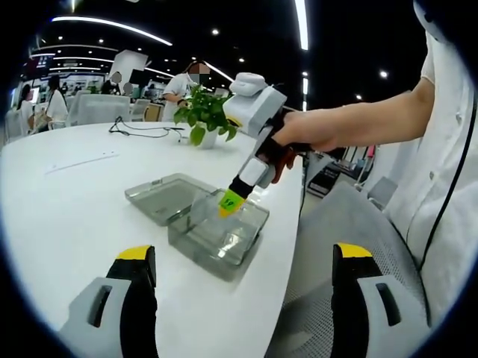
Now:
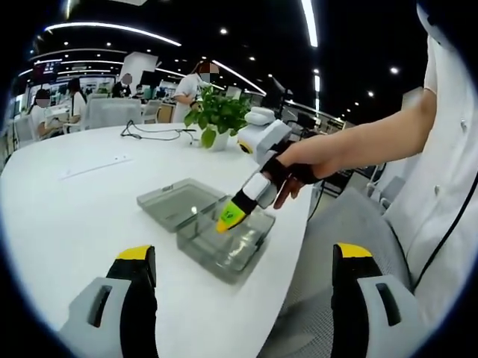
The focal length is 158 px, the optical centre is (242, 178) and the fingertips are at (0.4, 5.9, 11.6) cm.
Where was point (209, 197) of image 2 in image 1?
[200, 191]
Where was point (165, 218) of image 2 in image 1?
[155, 212]
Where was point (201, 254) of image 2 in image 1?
[194, 249]
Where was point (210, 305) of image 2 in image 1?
[207, 304]
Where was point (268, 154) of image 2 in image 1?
[263, 134]
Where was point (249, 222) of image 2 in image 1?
[241, 217]
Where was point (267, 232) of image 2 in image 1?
[261, 226]
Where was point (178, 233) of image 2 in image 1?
[169, 227]
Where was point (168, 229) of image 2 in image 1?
[159, 222]
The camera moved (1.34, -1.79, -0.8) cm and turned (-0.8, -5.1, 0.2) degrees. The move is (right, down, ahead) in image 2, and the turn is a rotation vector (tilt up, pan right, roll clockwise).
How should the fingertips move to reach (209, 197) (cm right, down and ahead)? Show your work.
Same point in image 1: (200, 191)
Lens distortion: small
Without the rotation = (200, 191) rotated by (0.8, 5.1, -0.2) degrees = (215, 189)
Disparity in y = 189 - 197 = -8 px, too small to triangulate
Depth ≈ 35.0 cm
Right of the camera ≈ -7.5 cm
Down from the camera ≈ 4.3 cm
Offset = (right, down, depth) - fingertips = (-7.5, 4.3, 35.0) - (0.4, 5.9, 11.6) = (-7.9, -1.6, 23.4) cm
Between the fingers? no
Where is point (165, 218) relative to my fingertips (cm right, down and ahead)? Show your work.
Same point in image 1: (155, 212)
Lens distortion: too large to triangulate
Depth ≈ 24.2 cm
Right of the camera ≈ -13.3 cm
Down from the camera ≈ 7.0 cm
Offset = (right, down, depth) - fingertips = (-13.3, 7.0, 24.2) - (0.4, 5.9, 11.6) = (-13.7, 1.1, 12.6) cm
Between the fingers? no
